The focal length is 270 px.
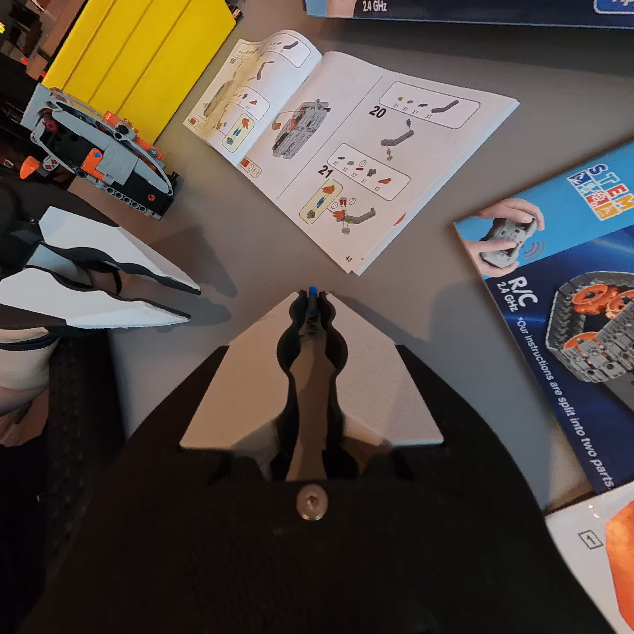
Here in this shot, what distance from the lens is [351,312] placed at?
0.114 meters

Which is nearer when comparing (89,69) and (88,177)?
(88,177)

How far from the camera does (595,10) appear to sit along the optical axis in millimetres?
109

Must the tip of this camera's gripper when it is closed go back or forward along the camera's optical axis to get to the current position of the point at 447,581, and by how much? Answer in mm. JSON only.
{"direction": "back", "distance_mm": 112}

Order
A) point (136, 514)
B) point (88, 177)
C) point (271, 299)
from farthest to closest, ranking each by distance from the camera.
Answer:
point (88, 177)
point (271, 299)
point (136, 514)

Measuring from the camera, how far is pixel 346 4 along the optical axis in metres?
0.196

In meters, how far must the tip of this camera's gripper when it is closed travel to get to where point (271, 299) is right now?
0.052

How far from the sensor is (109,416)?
9.32 inches

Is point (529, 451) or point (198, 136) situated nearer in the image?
point (529, 451)

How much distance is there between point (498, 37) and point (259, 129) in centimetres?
18.8

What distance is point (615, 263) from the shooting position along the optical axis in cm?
10.4

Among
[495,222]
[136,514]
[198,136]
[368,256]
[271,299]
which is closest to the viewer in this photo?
[136,514]

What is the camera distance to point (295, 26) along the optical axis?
282 millimetres

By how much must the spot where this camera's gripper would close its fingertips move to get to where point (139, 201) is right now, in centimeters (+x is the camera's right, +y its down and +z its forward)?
(-19.5, -11.4, 14.1)

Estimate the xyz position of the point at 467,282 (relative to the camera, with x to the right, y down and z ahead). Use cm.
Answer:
(7.5, -1.7, 13.2)

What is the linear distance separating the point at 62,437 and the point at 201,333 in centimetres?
17.1

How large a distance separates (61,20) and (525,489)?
1.829 metres

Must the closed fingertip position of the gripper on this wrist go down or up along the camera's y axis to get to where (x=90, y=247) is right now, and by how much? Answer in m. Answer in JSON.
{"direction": "up", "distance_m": 0.030}

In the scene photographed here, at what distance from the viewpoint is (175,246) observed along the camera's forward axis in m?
0.283

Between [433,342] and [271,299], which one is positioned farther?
[271,299]

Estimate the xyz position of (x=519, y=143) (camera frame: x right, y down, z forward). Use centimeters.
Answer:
(10.4, -9.0, 13.7)

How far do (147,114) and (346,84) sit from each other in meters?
0.318

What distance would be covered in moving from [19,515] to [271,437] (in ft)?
1.237

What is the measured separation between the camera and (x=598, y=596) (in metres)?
0.085

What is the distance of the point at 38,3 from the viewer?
166.8cm

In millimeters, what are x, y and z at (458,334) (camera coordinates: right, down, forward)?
(68, 8, 128)

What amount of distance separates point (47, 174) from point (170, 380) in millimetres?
261
